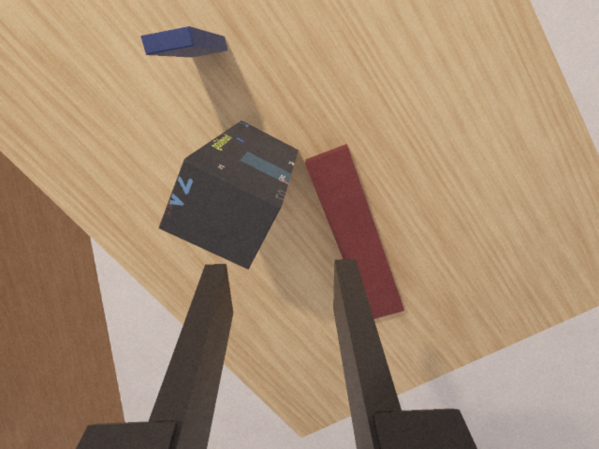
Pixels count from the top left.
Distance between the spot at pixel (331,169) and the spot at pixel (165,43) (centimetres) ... 13.4
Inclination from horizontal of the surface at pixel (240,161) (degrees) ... 90
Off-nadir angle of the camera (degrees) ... 24
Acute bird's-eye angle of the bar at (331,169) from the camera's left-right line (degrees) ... 68
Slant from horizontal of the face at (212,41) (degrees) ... 90
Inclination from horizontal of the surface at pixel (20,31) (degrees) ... 0
